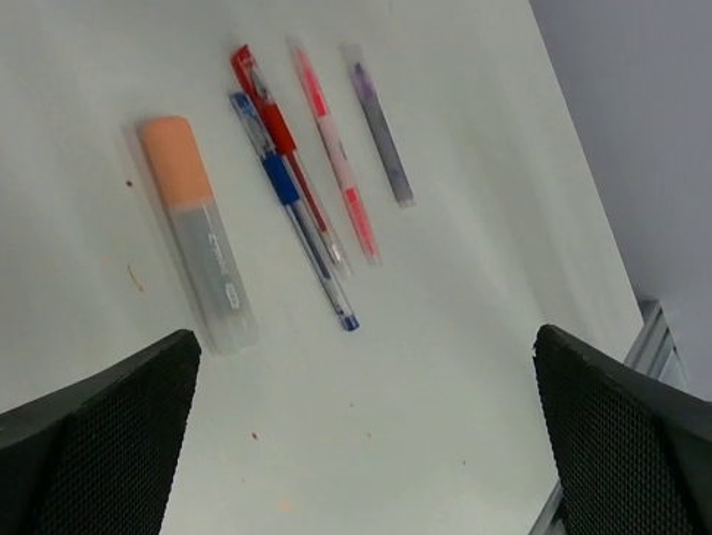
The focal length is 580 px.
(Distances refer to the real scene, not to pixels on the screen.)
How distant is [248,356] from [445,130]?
0.889 feet

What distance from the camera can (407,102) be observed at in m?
0.446

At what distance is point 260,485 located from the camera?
0.290 metres

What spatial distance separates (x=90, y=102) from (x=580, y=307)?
0.500 m

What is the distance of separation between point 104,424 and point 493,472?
0.386 m

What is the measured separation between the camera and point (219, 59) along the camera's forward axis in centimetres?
32.6

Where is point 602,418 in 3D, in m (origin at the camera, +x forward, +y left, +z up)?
(0.103, -0.045, -0.027)

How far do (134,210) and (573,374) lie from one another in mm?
221

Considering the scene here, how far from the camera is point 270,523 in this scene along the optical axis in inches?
11.41

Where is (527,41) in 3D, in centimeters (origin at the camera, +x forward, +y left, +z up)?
(63.9, -19.3, 25.3)

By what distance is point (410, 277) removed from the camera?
16.01 inches

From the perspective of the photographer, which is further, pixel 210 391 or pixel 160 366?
pixel 210 391

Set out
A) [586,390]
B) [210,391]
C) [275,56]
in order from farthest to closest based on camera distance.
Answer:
[275,56] > [210,391] > [586,390]

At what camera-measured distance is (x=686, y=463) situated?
0.246 feet

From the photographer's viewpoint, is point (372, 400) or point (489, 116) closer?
point (372, 400)

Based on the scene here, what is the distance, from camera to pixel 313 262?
0.345m

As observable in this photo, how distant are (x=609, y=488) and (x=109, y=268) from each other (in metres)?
0.225

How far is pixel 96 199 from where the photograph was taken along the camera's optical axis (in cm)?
26.1

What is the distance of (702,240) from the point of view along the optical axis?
2.337 feet

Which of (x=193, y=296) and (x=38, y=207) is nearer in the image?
(x=38, y=207)

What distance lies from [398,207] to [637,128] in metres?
0.458

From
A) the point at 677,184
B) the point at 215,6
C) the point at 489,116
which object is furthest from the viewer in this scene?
the point at 677,184

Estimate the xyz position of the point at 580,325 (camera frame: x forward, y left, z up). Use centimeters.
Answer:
(58.8, -23.2, -6.0)
